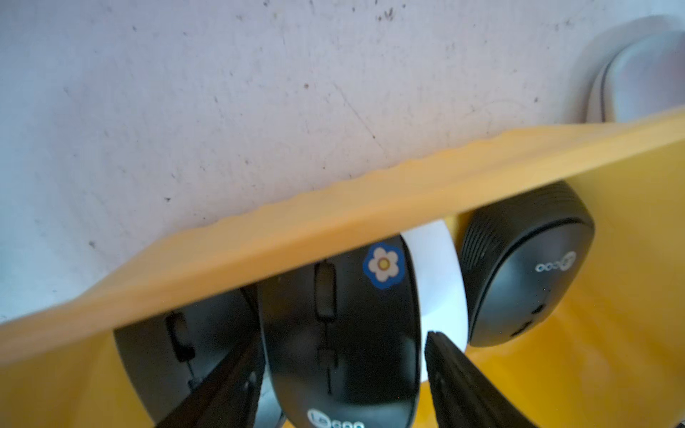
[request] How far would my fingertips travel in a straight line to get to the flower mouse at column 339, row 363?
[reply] 1.4 centimeters
